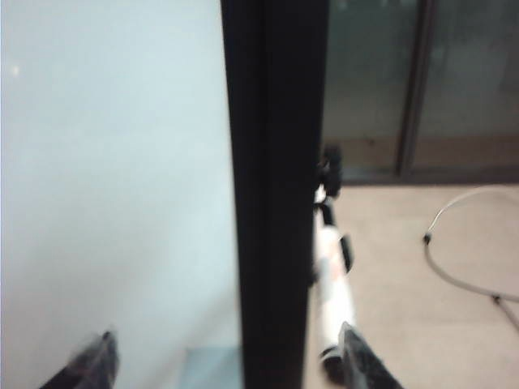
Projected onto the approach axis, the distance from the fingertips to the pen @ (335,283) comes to 6.0 centimetres.
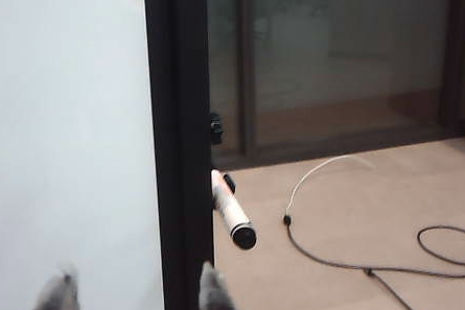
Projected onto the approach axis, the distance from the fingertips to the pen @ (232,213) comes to 16.6 centimetres.
